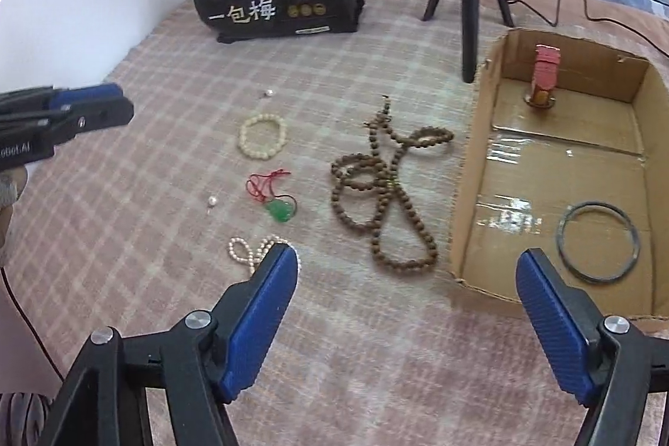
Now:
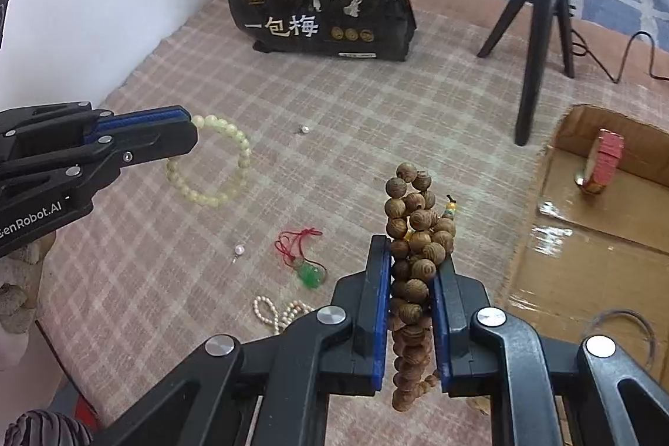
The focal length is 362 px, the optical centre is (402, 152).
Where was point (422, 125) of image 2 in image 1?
[375, 75]
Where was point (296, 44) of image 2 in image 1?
[256, 30]
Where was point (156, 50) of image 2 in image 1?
[127, 57]
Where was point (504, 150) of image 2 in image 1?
[453, 86]
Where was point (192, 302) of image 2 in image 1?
[168, 260]
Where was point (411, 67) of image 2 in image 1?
[362, 34]
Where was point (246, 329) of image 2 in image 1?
[221, 272]
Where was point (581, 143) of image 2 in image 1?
[524, 69]
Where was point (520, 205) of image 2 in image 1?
[473, 125]
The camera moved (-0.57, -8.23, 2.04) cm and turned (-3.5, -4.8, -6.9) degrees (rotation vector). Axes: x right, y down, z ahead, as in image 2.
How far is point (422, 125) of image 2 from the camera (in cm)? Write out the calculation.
Match in image 1: (375, 75)
Lens distortion: small
Without the rotation = (375, 75) rotated by (3.5, 4.8, 6.9) degrees = (416, 51)
Shift in y = 51 - 125 = -74 px
Pixels from centre = 51 - 152 = -101 px
Depth = (focal length * move down - pixels from centre * move ahead) / shift = (362 * (-8.23) - (-101) * 2.04) / (-74) = (-2979.26 - (-206.04)) / (-74) = -2773.22 / (-74) = 37.5 cm
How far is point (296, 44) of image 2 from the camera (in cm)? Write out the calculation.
Match in image 1: (256, 30)
Lens distortion: too large to triangulate
Estimated depth ~ 43.9 cm
